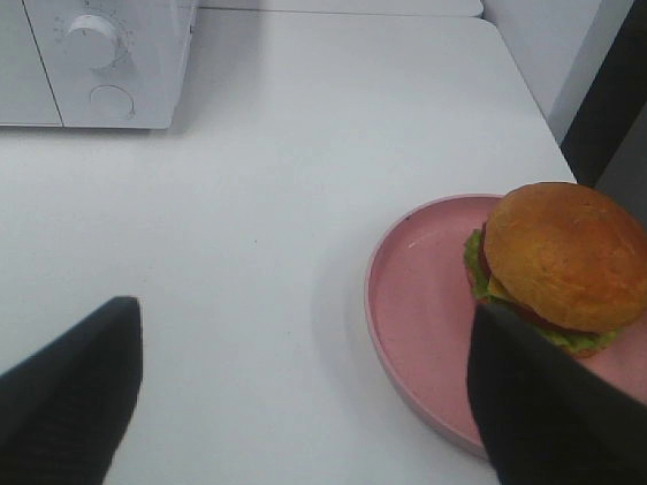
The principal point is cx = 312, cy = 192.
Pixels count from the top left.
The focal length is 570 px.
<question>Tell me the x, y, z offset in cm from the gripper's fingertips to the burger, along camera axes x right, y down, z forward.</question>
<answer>(14.0, 0.3, 19.9)</answer>
